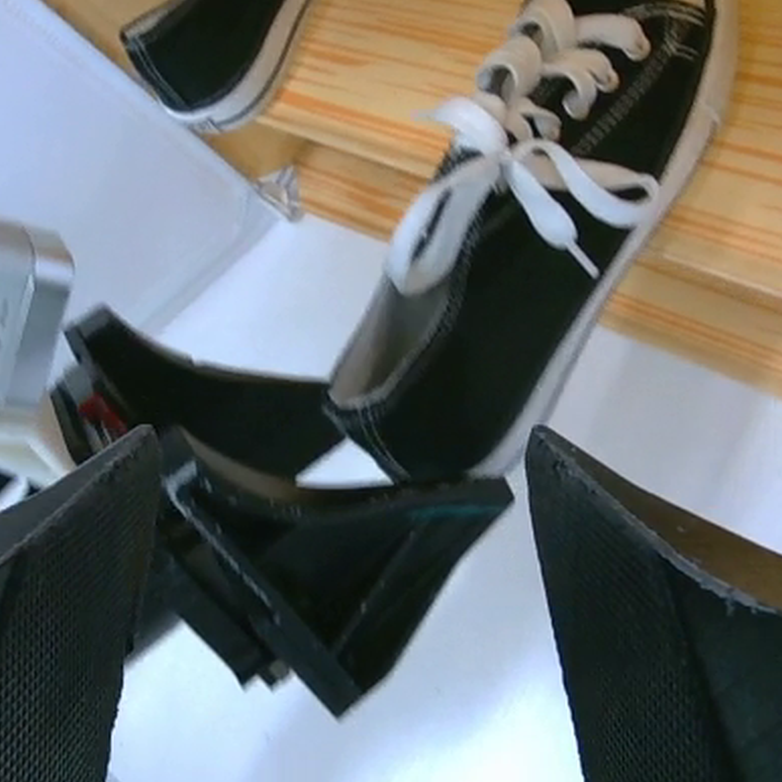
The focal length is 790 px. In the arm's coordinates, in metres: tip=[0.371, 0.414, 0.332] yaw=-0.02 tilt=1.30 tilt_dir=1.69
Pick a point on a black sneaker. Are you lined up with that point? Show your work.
Black sneaker: at (584, 130)
Going straight down, the gripper lands at: (544, 549)
Gap right in the picture ~ 0.040 m
Gap up in the picture ~ 0.139 m
Picture right, in the arm's axes = (cos(yaw), sin(yaw)) = (cos(-0.02), sin(-0.02)) = (1.000, -0.020)
Picture up, in the arm's axes = (-sin(yaw), cos(yaw)) = (0.020, 1.000)
Move = gap right * picture right + gap up * picture up = 0.040 * (1.000, -0.020) + 0.139 * (0.020, 1.000) = (0.043, 0.138) m
Target = tip + move = (0.371, 0.414) + (0.043, 0.138) = (0.414, 0.552) m
Distance to move = sqrt(0.043**2 + 0.138**2) = 0.145 m
Lined up (within 0.02 m)? 0.145 >= 0.02, so no
